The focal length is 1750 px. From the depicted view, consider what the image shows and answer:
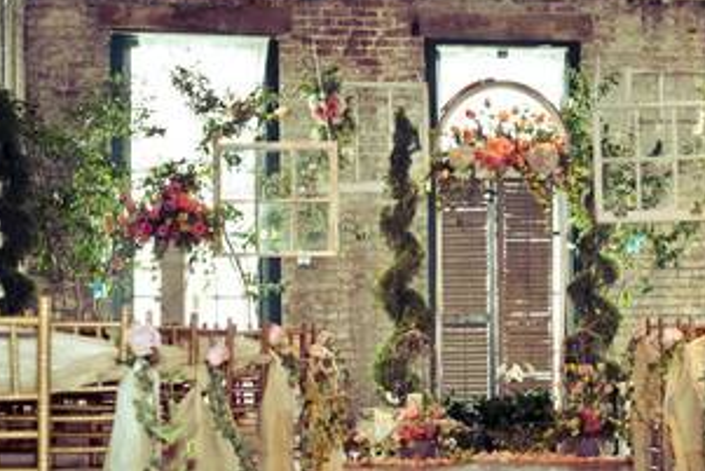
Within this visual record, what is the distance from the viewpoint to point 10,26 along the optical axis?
13324 mm

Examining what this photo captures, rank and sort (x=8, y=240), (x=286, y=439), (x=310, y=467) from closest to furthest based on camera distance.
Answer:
(x=286, y=439) → (x=310, y=467) → (x=8, y=240)

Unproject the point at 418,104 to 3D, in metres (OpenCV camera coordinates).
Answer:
(0.52, -1.04, 13.93)

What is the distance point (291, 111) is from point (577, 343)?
290 cm

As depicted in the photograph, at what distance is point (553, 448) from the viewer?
1291 centimetres

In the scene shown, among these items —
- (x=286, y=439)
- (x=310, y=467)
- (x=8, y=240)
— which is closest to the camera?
(x=286, y=439)

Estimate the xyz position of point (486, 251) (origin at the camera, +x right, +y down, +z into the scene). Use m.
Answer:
(1.07, 0.13, 14.02)

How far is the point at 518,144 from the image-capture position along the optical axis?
43.6 ft

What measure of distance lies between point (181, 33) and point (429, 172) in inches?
89.9

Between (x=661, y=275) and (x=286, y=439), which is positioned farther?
(x=661, y=275)

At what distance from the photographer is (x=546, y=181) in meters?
13.4

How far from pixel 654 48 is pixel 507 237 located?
1965mm

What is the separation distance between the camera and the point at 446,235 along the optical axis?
14.1m

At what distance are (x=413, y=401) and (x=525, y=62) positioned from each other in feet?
10.0

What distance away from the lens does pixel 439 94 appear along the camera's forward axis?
46.6ft

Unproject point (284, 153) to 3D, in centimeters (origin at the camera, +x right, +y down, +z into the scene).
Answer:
(-52, -64, 1366)

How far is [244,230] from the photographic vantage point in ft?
45.5

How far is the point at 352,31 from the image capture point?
46.1ft

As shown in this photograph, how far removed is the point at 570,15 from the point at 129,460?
10.0m

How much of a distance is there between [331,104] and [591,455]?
3.34 m

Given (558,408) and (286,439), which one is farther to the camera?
(558,408)

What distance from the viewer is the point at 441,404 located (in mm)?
13499
